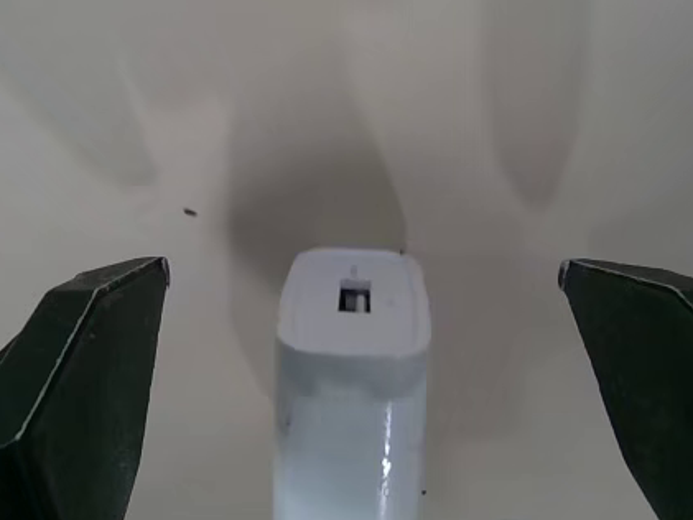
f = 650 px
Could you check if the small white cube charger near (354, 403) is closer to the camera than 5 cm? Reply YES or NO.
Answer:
NO
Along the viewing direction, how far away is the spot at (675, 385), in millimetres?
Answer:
approximately 80 mm
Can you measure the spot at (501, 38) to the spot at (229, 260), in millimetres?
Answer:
approximately 66 mm
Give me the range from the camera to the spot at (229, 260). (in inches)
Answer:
approximately 5.1 in
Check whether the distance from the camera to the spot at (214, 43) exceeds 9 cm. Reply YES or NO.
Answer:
YES
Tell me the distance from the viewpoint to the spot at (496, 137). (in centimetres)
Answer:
approximately 11.9 cm
